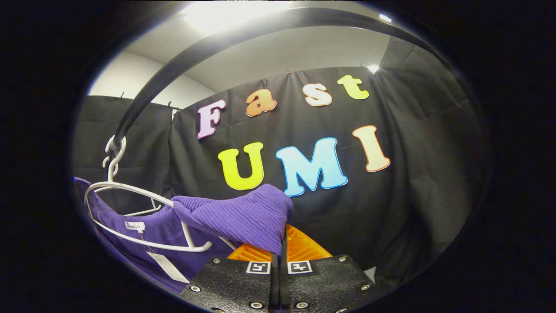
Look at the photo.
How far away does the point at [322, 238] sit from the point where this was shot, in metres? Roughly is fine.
~0.63 metres
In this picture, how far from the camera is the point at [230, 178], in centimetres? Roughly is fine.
~85 centimetres
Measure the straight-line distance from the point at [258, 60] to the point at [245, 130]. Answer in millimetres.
~2150 millimetres
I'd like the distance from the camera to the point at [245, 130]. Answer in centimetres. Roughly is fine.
~91 centimetres
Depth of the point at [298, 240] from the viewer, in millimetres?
~104 millimetres
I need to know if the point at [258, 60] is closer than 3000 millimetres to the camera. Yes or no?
yes
